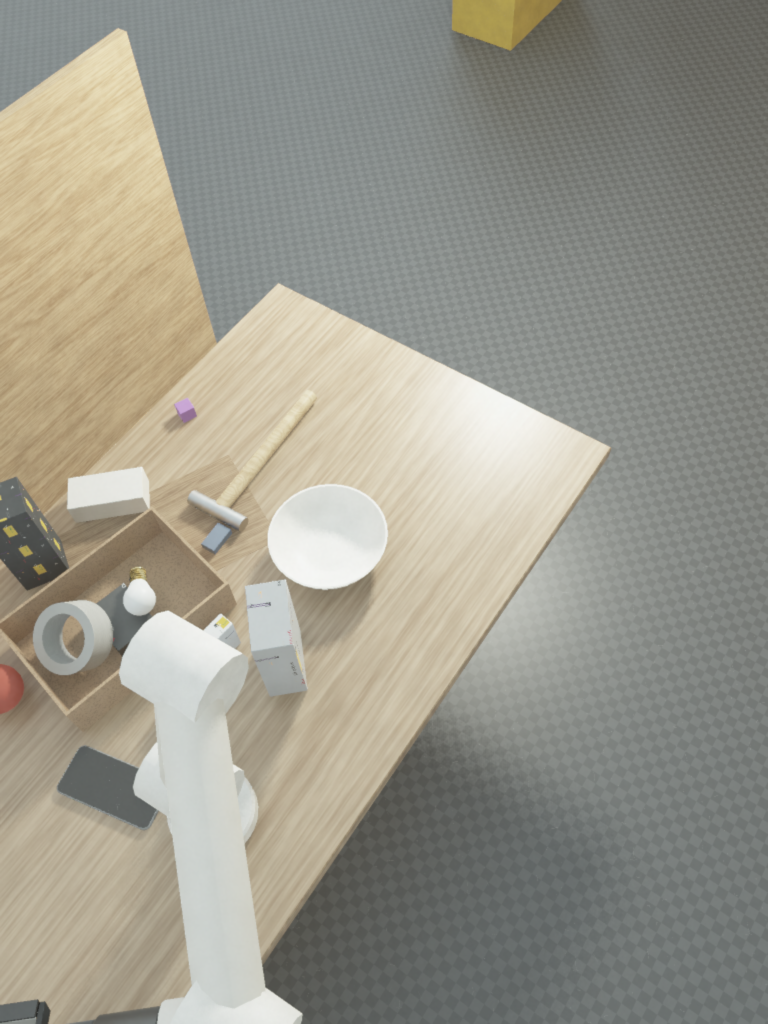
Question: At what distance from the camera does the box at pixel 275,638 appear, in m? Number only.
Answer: 1.24

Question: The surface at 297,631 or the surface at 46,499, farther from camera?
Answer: surface at 46,499

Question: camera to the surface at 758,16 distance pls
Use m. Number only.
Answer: 3.33

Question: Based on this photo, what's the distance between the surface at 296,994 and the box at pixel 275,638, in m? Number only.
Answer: 0.89

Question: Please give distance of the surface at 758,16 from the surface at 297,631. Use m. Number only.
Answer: 3.19

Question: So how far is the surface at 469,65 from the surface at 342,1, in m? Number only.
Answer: 0.65

